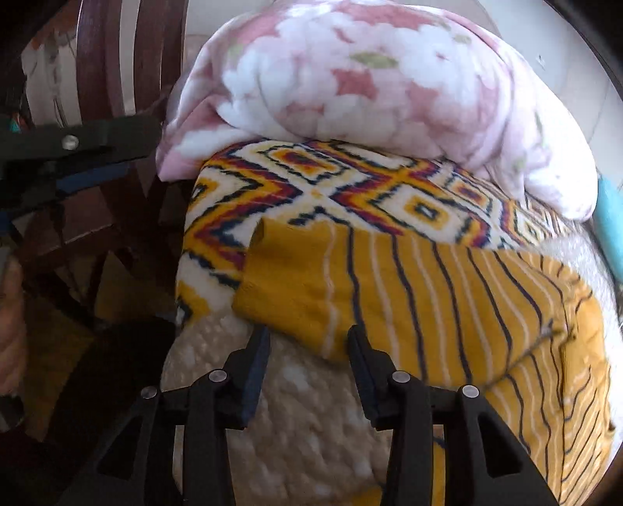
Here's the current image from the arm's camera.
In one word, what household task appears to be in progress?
Folding
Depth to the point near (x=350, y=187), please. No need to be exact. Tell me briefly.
Estimated at 24 cm.
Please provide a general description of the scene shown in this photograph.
A mustard-yellow fabric item with dark and light stripes lies on a cream, bumpy-textured cover, with two black gripper jaws in the foreground. Behind it are a multicoloured, diamond-patterned textile and a pink and white floral fabric bundle. Dark wooden furniture and part of a person's hand are visible at the left.
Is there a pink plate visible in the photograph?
No, there is not.
